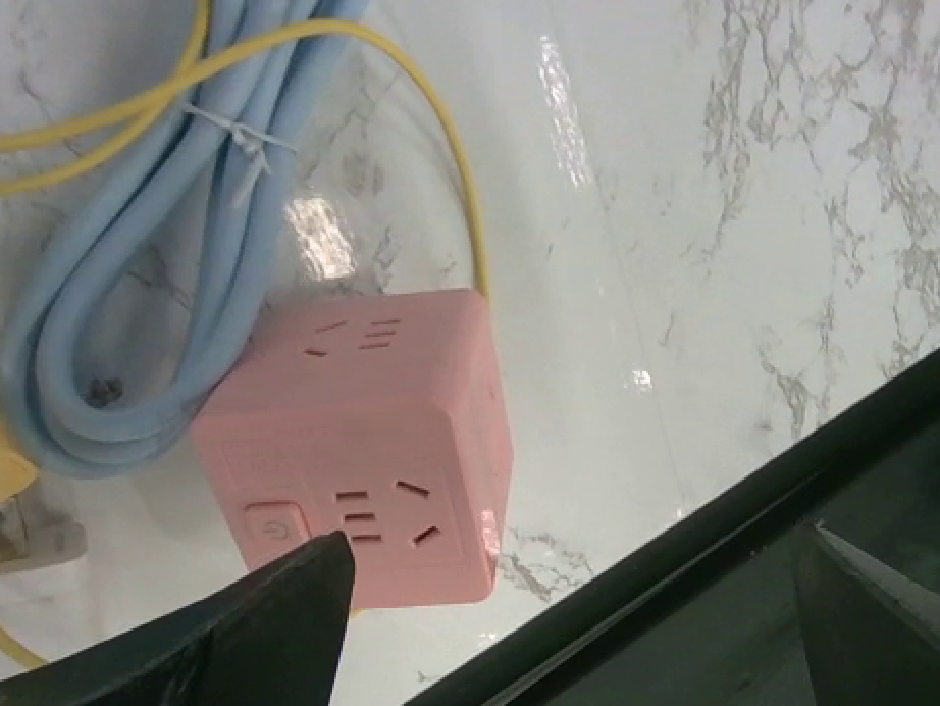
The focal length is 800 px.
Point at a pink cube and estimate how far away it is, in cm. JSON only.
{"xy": [355, 423], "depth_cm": 16.7}
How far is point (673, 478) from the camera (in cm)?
32.9
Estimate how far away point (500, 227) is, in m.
0.26
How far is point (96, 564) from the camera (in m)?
0.22
